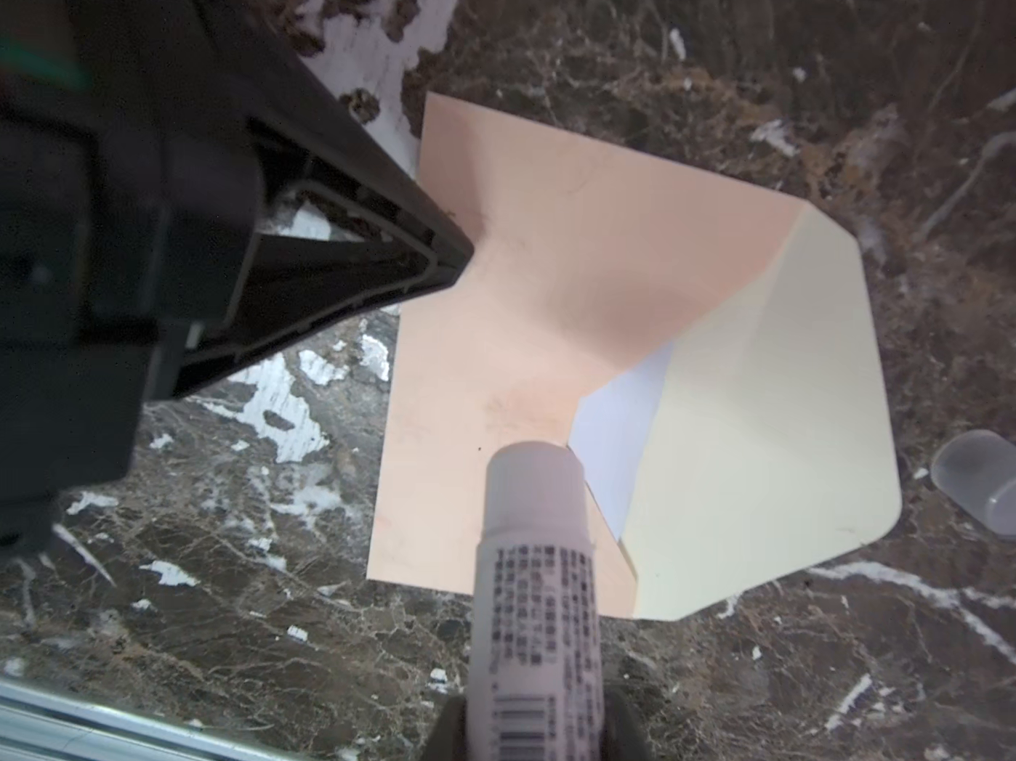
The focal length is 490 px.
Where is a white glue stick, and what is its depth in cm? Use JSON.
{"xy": [535, 699], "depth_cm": 7.8}
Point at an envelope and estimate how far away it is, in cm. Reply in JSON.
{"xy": [656, 276], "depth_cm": 15.0}
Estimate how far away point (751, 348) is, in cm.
16.0
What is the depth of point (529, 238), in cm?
14.5
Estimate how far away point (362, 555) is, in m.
0.193
